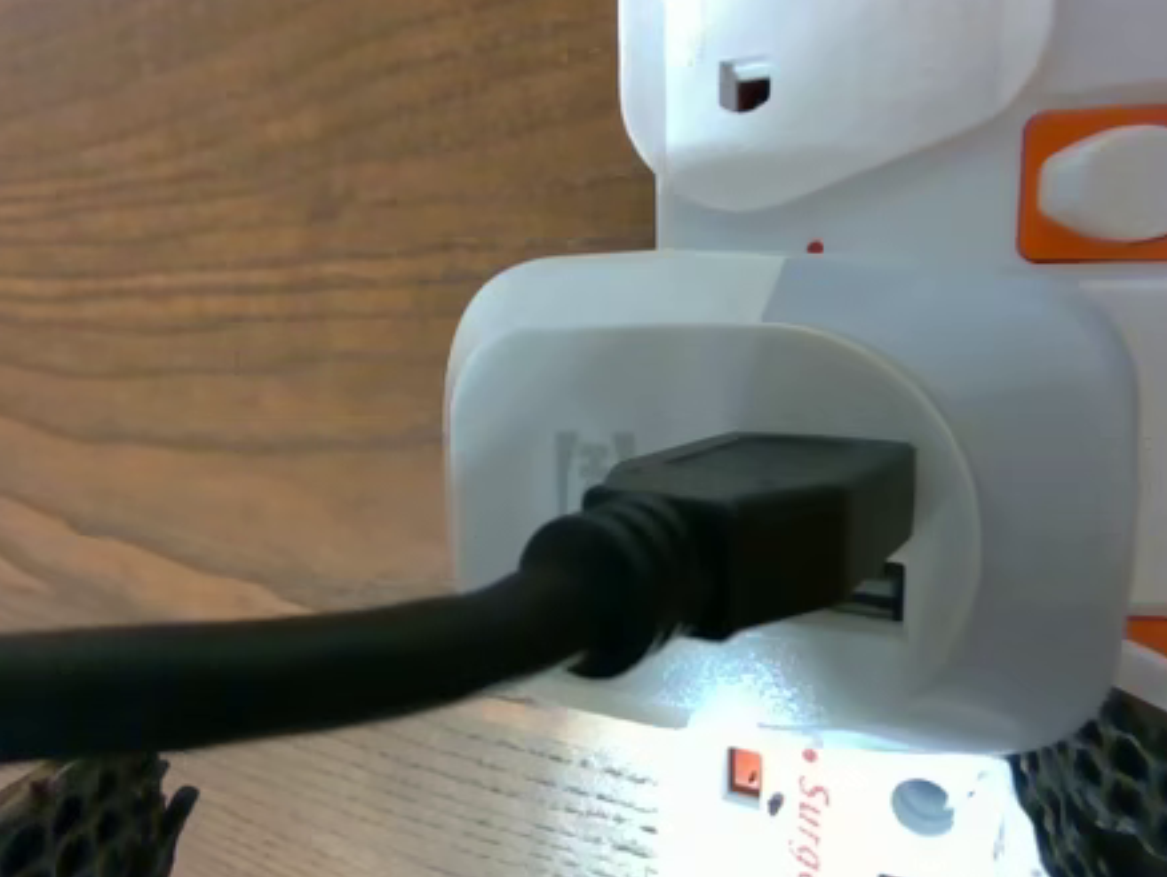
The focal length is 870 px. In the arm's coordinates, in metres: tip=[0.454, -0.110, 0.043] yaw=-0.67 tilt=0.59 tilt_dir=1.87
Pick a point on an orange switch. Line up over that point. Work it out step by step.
Orange switch: at (1136, 179)
Going straight down, the gripper lands at: (724, 635)
Error right in the image ≈ 0.051 m
Error up in the image ≈ 0.065 m
Image right, in the arm's axes = (cos(yaw), sin(yaw)) = (cos(-0.67), sin(-0.67)) = (0.784, -0.621)
Image up, in the arm's axes = (-sin(yaw), cos(yaw)) = (0.621, 0.784)
Move = error right × image right + error up × image up = 0.051 × (0.784, -0.621) + 0.065 × (0.621, 0.784) = (0.080, 0.019) m
Target = tip + move = (0.454, -0.110) + (0.080, 0.019) = (0.534, -0.091) m
Length of the move = √(0.080² + 0.019²) = 0.082 m
Lined up already (within 0.02 m)? 0.082 ≥ 0.02, so no
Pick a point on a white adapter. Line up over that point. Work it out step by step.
White adapter: at (864, 361)
Going straight down, the gripper lands at: (724, 635)
Error right in the image ≈ 0.032 m
Error up in the image ≈ 0.045 m
Image right, in the arm's axes = (cos(yaw), sin(yaw)) = (cos(-0.67), sin(-0.67)) = (0.784, -0.621)
Image up, in the arm's axes = (-sin(yaw), cos(yaw)) = (0.621, 0.784)
Move = error right × image right + error up × image up = 0.032 × (0.784, -0.621) + 0.045 × (0.621, 0.784) = (0.053, 0.015) m
Target = tip + move = (0.454, -0.110) + (0.053, 0.015) = (0.507, -0.095) m
Length of the move = √(0.053² + 0.015²) = 0.055 m
Lined up already (within 0.02 m)? 0.055 ≥ 0.02, so no
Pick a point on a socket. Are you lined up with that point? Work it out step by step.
Socket: at (885, 835)
Going straight down, the gripper lands at: (724, 635)
Error right in the image ≈ 0.031 m
Error up in the image ≈ -0.013 m
Image right, in the arm's axes = (cos(yaw), sin(yaw)) = (cos(-0.67), sin(-0.67)) = (0.784, -0.621)
Image up, in the arm's axes = (-sin(yaw), cos(yaw)) = (0.621, 0.784)
Move = error right × image right + error up × image up = 0.031 × (0.784, -0.621) + (-0.013) × (0.621, 0.784) = (0.016, -0.029) m
Target = tip + move = (0.454, -0.110) + (0.016, -0.029) = (0.470, -0.139) m
Length of the move = √(0.016² + (-0.029)²) = 0.033 m
Lined up (within 0.02 m)? 0.033 ≥ 0.02, so no
